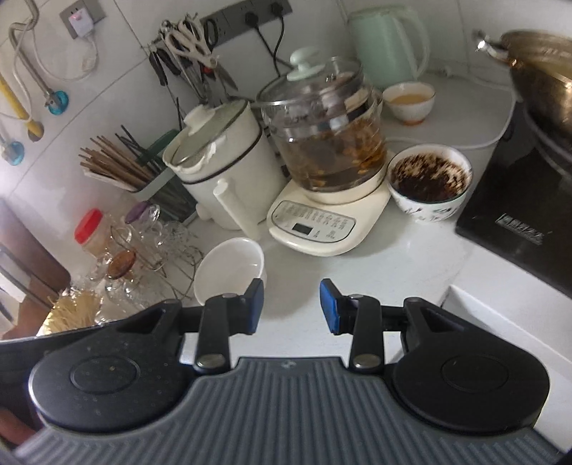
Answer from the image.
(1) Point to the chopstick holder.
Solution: 168,194
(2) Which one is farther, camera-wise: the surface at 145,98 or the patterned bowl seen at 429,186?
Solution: the surface at 145,98
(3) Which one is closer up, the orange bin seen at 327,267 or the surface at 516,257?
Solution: no orange bin in this image
